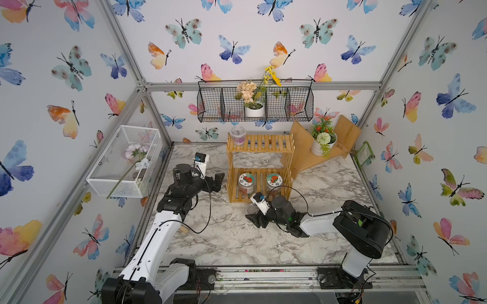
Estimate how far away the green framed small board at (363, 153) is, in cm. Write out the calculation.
Physical size ≈ 12.0 cm
Endpoints: (356, 160), (370, 146)
Apparent size = √((370 − 356)² + (160 − 146)²) = 20 px
Focal length ≈ 190 px
Distance from the camera = focal length × physical size / apparent size = 190 × 12.0 / 20 = 114.0 cm
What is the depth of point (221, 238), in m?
0.86
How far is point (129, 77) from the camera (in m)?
0.88
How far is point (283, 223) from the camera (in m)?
0.74
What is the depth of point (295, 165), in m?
1.00
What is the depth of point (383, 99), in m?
0.97
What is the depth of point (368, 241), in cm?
46.3
